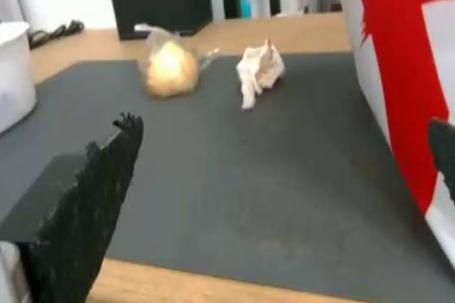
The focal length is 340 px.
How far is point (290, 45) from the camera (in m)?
0.638
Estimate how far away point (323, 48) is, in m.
0.599
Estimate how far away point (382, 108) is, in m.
0.258
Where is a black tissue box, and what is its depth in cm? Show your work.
Location: (174, 5)
Edge pixels: (114, 13), (209, 1)
Apparent size = √((209 − 114)² + (13 − 1)²) = 96 px
Physical size ≈ 22.7 cm
Depth = focal length × physical size ÷ apparent size = 340 × 22.7 ÷ 96 = 80.4 cm
